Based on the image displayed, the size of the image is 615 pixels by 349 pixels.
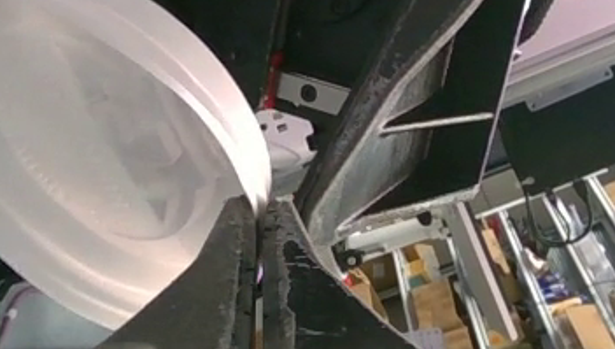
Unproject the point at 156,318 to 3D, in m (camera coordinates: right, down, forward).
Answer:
(-0.018, 0.016, 0.088)

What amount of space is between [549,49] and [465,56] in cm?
69.1

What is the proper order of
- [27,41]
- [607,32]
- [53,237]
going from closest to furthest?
[27,41] < [53,237] < [607,32]

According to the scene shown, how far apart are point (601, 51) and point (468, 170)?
70.2cm

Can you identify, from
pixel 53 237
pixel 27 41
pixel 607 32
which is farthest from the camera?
pixel 607 32

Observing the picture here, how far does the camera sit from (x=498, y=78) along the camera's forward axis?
0.685ft

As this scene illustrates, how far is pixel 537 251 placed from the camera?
441.5cm

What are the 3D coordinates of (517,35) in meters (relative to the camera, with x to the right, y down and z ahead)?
(0.057, -0.038, 0.205)

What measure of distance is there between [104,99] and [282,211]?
0.04 m

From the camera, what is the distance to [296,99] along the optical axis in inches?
9.66

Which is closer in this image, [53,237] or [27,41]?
[27,41]

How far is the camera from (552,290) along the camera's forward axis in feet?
14.07

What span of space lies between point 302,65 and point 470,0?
81mm

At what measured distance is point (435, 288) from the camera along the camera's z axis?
164.22 inches

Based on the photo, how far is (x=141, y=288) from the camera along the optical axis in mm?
172

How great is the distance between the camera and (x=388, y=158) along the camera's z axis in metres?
0.19

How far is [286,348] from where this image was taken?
78 millimetres

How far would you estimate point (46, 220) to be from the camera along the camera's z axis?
17.3cm

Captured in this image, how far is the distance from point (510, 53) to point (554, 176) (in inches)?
34.18

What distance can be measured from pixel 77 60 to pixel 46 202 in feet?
0.15

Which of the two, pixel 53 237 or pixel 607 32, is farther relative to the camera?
pixel 607 32

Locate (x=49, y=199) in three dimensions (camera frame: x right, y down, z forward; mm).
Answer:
(-59, 5, 170)
